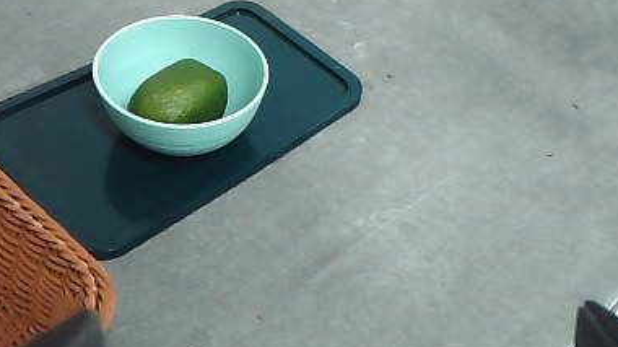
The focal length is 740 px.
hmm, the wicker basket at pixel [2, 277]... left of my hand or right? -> Left
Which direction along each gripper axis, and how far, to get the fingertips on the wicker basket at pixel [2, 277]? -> Left: 7.7 in, down: 5.8 in, forward: 10.6 in
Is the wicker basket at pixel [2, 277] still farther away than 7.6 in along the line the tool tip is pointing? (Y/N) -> Y
